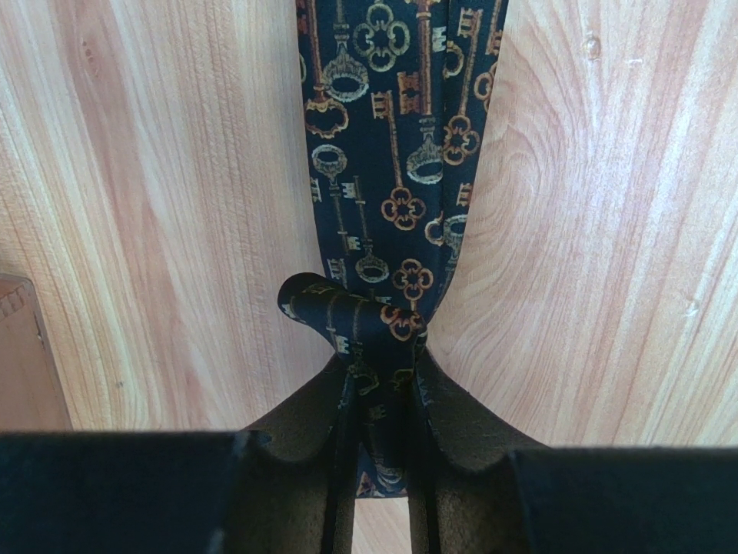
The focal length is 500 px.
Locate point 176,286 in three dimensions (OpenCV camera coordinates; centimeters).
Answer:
(-6.0, 0.3, 15.7)

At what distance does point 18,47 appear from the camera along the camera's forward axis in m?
0.13

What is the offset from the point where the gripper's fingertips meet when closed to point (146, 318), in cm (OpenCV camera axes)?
(-7.7, -0.7, 1.6)

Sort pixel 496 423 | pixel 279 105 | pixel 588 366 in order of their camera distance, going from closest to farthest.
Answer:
pixel 496 423 < pixel 279 105 < pixel 588 366

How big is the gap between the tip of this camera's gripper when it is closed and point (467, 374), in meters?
0.03

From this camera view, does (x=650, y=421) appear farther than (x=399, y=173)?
Yes

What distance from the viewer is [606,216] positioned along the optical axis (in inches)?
4.90

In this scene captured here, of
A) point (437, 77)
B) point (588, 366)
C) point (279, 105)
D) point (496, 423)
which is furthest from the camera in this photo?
point (588, 366)

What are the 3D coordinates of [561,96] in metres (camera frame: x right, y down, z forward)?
(0.045, -0.042, 0.114)

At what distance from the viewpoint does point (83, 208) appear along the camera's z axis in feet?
0.49

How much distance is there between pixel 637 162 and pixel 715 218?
0.03 meters

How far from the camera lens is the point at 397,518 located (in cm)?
19.2

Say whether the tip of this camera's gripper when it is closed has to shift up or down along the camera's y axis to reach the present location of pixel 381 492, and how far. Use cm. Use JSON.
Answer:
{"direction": "down", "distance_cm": 4.0}

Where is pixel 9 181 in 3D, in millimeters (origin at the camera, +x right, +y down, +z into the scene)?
(-105, -28, 149)

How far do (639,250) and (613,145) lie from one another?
2.9cm

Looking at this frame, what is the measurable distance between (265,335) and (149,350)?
0.142 ft

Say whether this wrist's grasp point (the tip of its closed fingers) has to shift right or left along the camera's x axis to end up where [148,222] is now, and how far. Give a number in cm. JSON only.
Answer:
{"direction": "left", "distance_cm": 6.9}

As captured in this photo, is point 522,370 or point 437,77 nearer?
point 437,77

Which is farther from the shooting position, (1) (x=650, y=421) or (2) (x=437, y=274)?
(1) (x=650, y=421)

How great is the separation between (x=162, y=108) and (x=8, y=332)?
0.294 ft

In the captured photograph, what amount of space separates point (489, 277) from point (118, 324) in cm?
12.1

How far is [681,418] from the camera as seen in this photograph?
0.489 ft

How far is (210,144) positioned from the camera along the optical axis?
134 millimetres

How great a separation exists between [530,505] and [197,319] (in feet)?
0.47

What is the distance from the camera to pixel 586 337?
141 mm

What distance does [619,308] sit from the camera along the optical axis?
0.14 m

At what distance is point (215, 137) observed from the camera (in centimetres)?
13.2
